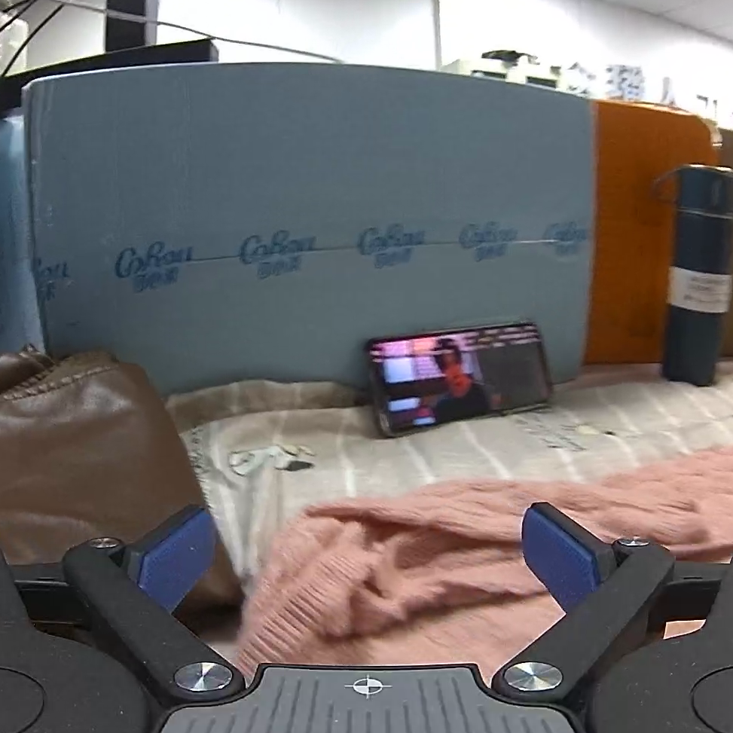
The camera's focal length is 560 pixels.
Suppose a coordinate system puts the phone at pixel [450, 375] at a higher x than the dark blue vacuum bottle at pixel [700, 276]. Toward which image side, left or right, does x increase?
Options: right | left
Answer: left
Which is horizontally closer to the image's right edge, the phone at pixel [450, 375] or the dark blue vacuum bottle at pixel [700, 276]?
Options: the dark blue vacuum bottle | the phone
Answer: the dark blue vacuum bottle
